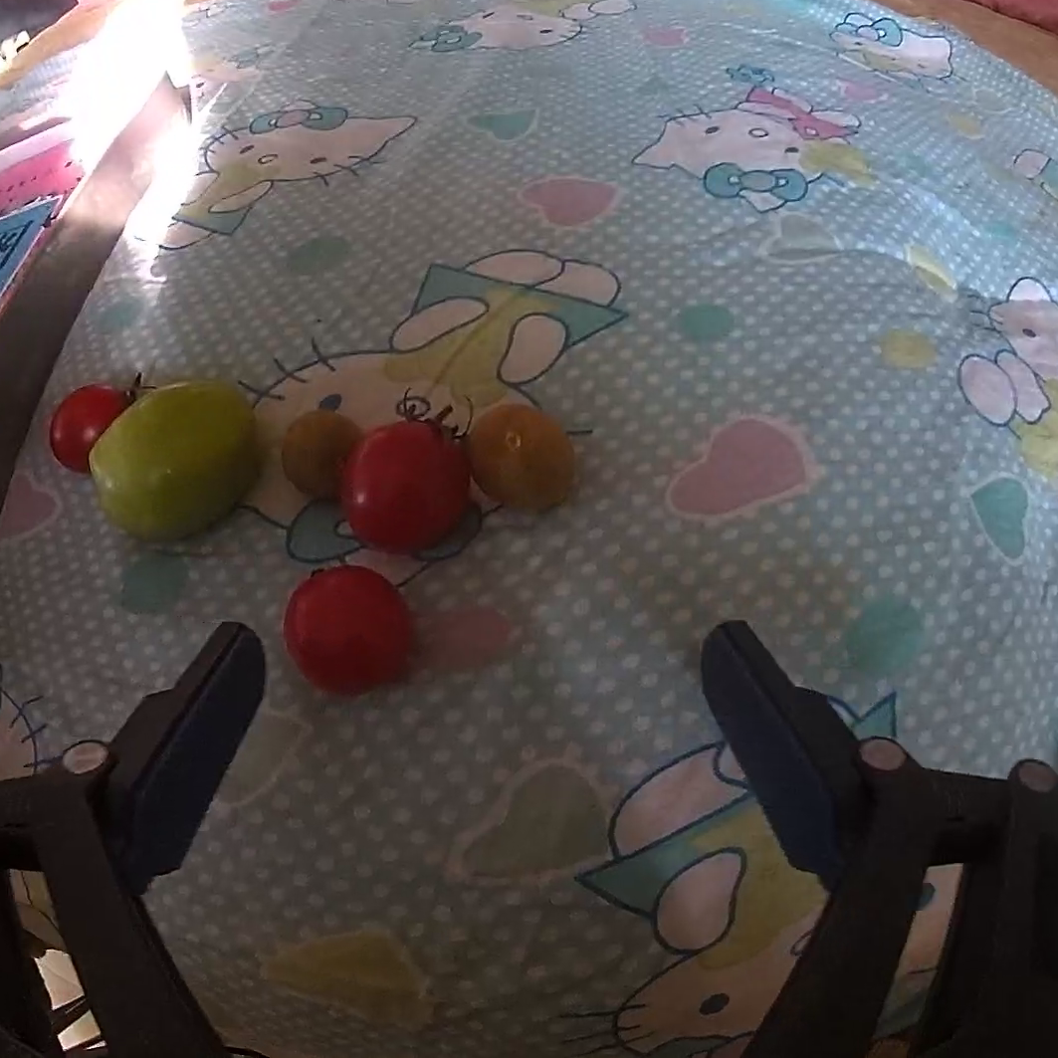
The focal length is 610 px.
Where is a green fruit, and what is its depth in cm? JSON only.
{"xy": [174, 462], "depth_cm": 14.0}
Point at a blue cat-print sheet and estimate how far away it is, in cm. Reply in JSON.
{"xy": [893, 386], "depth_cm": 14.7}
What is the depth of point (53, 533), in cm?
16.0
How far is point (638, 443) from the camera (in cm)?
15.2
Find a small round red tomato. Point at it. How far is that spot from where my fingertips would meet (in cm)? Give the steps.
Where the fingertips would meet: pixel (491, 629), depth ≈ 12.9 cm
Small round red tomato: pixel (345, 619), depth ≈ 12.1 cm
Forward = object depth - fingertip depth = 12.1 - 12.9 = -0.8 cm
Right of the fingertips ≈ -3.0 cm
Down from the fingertips ≈ -0.4 cm
Straight-line distance = sqrt(forward^2 + right^2 + down^2) = sqrt((-0.8)^2 + (-3.0)^2 + (-0.4)^2) = 3.1 cm
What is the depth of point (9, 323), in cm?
16.8
